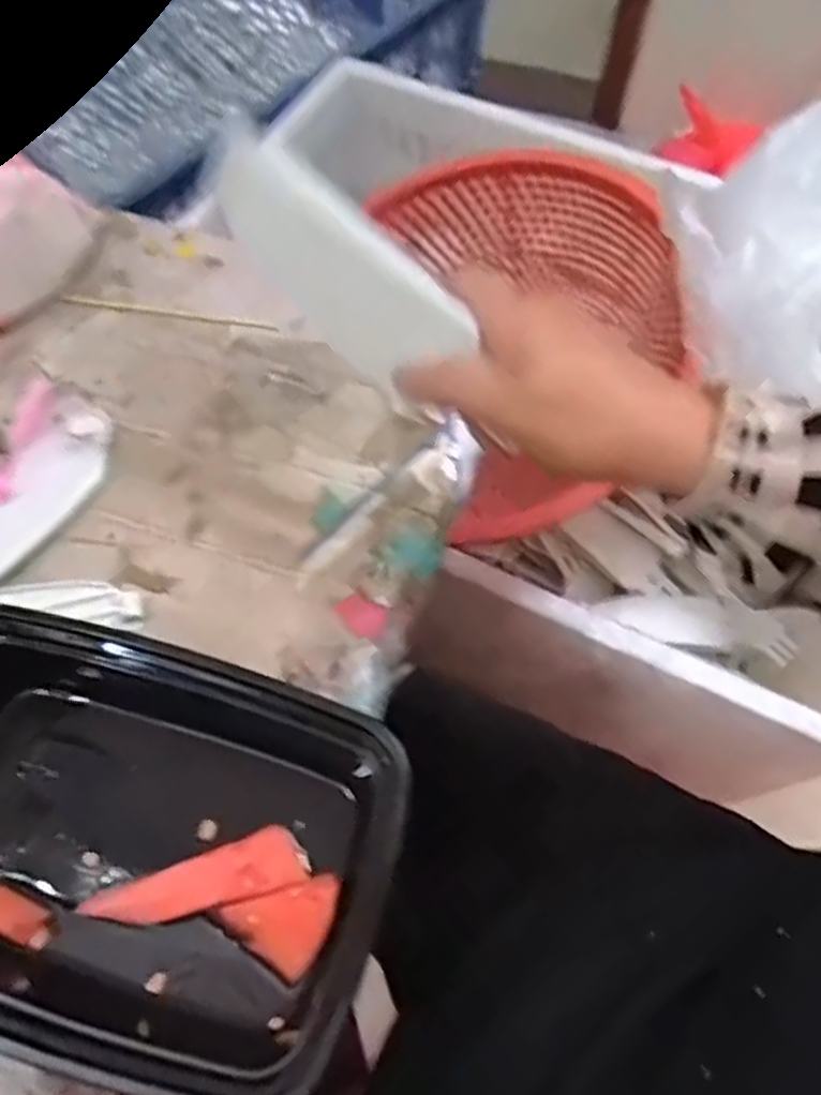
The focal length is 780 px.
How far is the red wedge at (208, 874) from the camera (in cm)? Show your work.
Edges: (77, 913), (293, 834)
Real size ≈ 9.6 cm
Apparent size = √((293 − 77)² + (913 − 834)²) = 230 px
Distance from the camera = focal length × real size ÷ apparent size = 780 × 9.6 ÷ 230 = 32.6 cm
